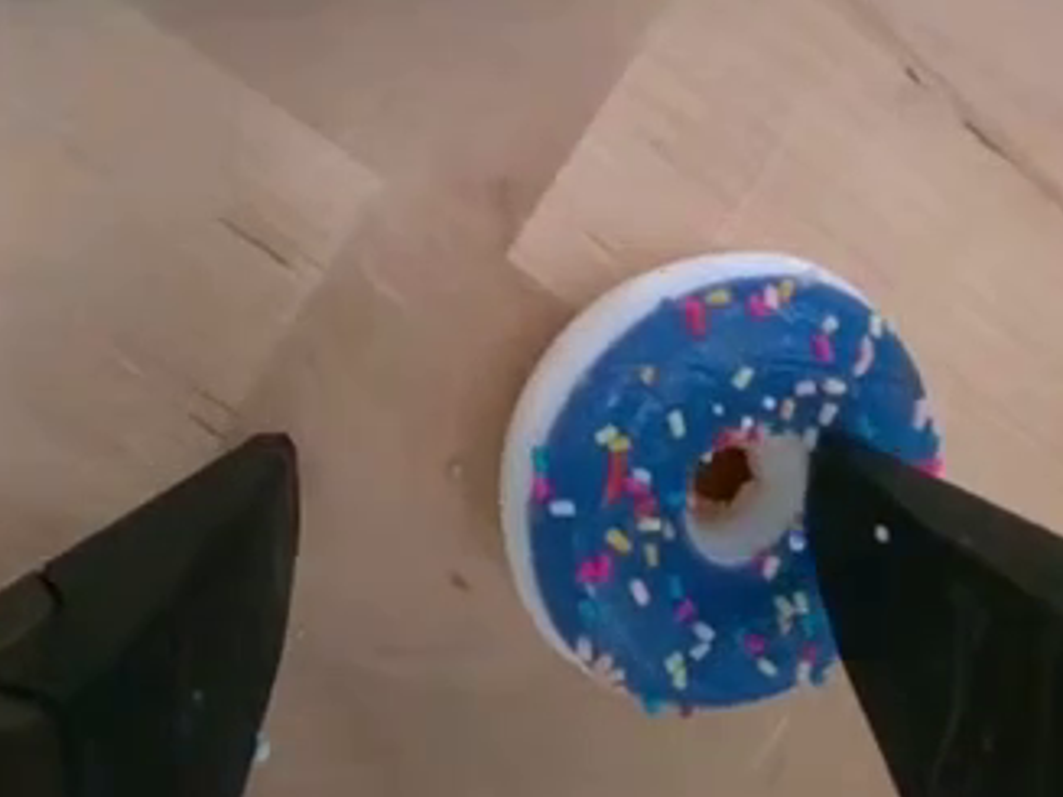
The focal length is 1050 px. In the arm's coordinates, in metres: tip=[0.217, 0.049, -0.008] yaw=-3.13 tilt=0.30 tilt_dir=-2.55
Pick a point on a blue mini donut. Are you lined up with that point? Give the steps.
Blue mini donut: pixel (733, 352)
Where the gripper would land: (576, 479)
Gap right in the picture ≈ 0.015 m
Gap up in the picture ≈ 0.014 m
Picture right, in the arm's axes = (cos(yaw), sin(yaw)) = (cos(-3.13), sin(-3.13)) = (-1.000, -0.012)
Picture up, in the arm's axes = (-sin(yaw), cos(yaw)) = (0.012, -1.000)
Move = gap right × picture right + gap up × picture up = 0.015 × (-1.000, -0.012) + 0.014 × (0.012, -1.000) = (-0.015, -0.014) m
Target = tip + move = (0.217, 0.049) + (-0.015, -0.014) = (0.202, 0.035) m
Length of the move = √((-0.015)² + (-0.014)²) = 0.021 m
Lined up (within 0.02 m)? 0.021 ≥ 0.02, so no
